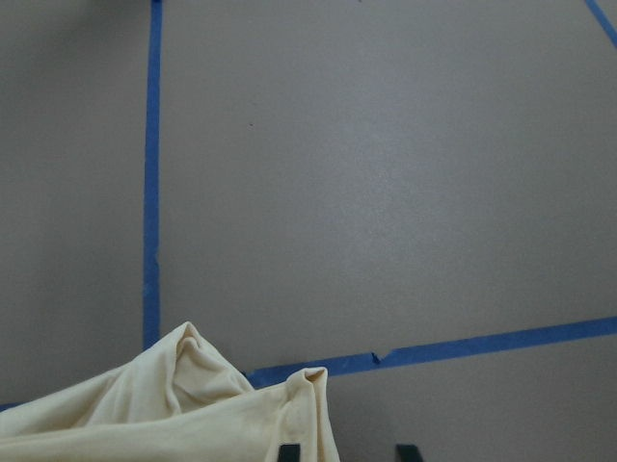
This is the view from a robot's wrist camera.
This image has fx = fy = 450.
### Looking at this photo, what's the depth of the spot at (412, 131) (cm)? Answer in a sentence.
From where the picture was taken, the spot at (412, 131) is about 33.8 cm away.

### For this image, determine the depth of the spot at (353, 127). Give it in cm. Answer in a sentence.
Seen from the camera, the spot at (353, 127) lies at a depth of 34.0 cm.

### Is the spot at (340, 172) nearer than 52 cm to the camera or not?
yes

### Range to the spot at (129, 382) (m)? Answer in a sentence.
The distance between the lens and the spot at (129, 382) is 0.234 m.

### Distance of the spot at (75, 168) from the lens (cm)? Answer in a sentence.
The spot at (75, 168) sits 31.8 cm from the camera.

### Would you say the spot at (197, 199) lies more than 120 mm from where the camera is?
yes

